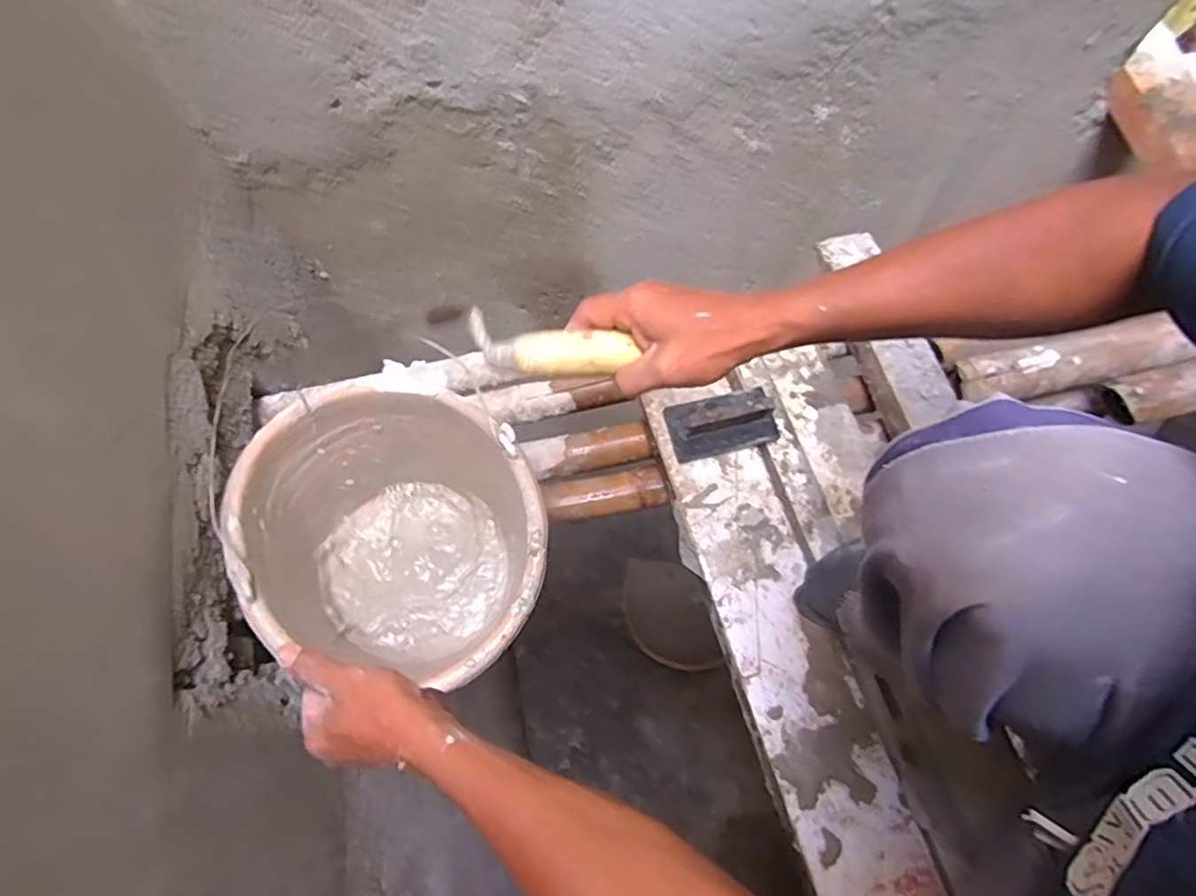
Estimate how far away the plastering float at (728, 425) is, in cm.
69.9
